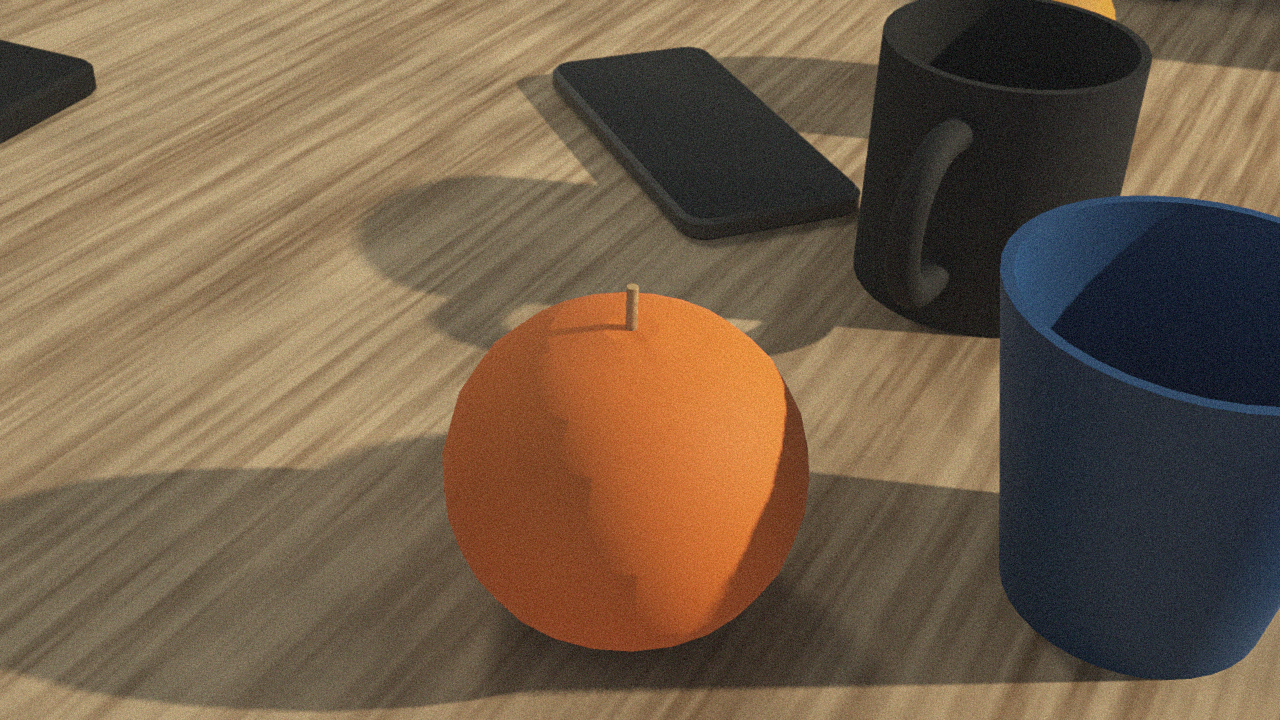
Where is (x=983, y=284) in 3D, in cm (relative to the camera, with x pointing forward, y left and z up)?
(45.3, -10.2, 2.2)

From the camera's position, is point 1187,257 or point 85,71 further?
point 85,71

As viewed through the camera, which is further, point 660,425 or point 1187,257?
point 1187,257

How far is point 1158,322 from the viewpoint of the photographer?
0.372 meters

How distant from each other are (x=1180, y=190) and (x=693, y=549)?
322mm

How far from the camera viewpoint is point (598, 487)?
0.302m

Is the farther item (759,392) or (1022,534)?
(1022,534)

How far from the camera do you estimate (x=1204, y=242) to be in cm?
36.2

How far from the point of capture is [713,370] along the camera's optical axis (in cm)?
31.6

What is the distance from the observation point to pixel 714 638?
0.352 metres

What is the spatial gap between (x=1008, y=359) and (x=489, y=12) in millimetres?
402

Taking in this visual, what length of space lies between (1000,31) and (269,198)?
250mm

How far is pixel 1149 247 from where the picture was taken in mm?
364

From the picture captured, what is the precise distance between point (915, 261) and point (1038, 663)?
12.1cm

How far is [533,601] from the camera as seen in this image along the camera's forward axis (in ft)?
1.040

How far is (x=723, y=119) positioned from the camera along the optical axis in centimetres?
56.8

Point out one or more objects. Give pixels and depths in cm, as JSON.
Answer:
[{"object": "mug", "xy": [986, 144], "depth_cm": 42.9}]

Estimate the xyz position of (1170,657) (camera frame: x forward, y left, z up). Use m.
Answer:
(0.340, -0.118, -0.066)
